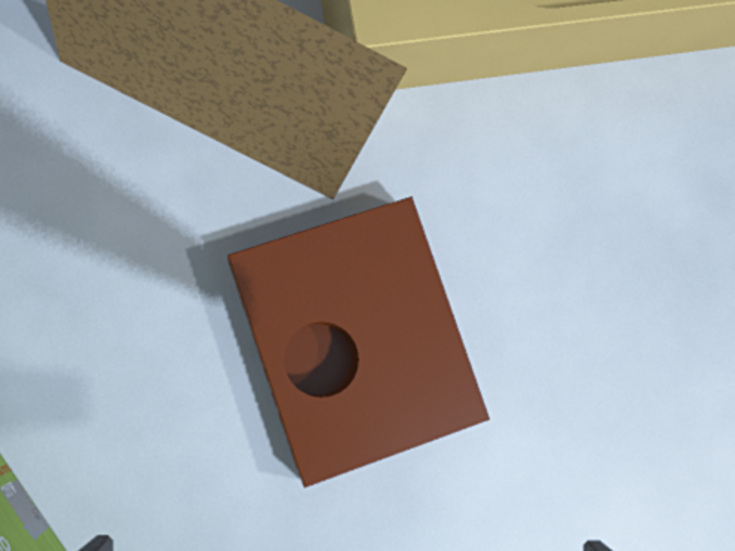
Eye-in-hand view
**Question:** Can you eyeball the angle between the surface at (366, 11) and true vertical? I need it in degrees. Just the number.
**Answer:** 90

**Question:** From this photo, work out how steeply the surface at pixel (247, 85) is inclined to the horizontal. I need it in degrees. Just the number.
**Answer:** 79

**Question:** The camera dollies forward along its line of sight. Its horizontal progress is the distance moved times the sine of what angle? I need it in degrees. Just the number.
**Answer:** 12

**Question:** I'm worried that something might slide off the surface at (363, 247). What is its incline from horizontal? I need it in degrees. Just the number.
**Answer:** 0

